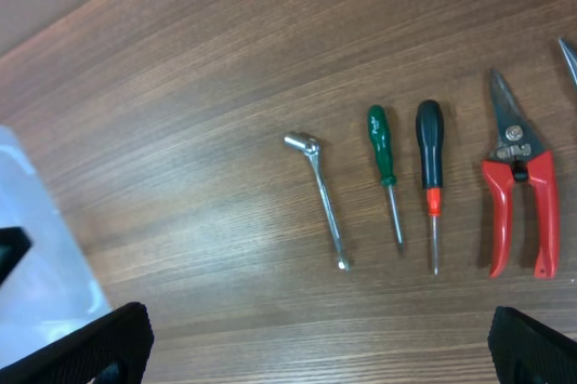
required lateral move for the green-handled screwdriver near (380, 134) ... Right.
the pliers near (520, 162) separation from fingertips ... 25.1 centimetres.
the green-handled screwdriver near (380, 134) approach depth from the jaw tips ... 23.4 centimetres.
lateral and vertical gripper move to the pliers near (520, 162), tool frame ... 15.8 centimetres to the right / 2.2 centimetres down.
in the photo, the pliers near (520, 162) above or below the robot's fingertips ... Above.
